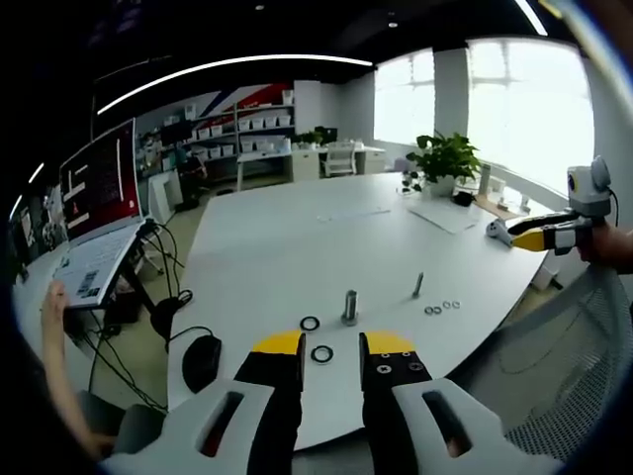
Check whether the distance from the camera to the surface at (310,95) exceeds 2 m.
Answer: Yes.
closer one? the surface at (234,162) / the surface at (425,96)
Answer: The surface at (425,96).
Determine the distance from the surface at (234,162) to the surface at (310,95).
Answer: 2.86 m.
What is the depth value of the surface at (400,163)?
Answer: 3.32 m.
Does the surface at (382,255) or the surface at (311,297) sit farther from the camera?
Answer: The surface at (382,255).
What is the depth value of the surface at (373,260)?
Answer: 0.52 m.
